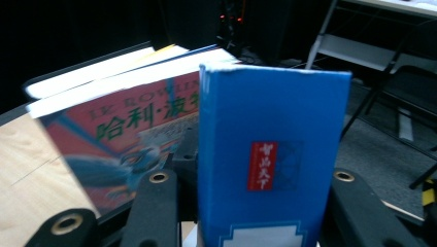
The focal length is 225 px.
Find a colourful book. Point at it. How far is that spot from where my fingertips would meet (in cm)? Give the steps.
Where the fingertips would meet: at (236, 136), depth ≈ 11.2 cm
Colourful book: at (118, 139), depth ≈ 19.6 cm
Ahead = object depth - fingertip depth = 19.6 - 11.2 = 8.4 cm
Right of the fingertips ≈ -9.6 cm
Down from the fingertips ≈ 0.7 cm
Total distance = √(ahead² + right² + down²) = √(8.4² + (-9.6)² + 0.7²) = 12.8 cm
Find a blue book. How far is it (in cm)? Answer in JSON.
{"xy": [273, 155], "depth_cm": 5.7}
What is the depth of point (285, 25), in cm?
148.4
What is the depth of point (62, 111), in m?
0.149
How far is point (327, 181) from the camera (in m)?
0.061
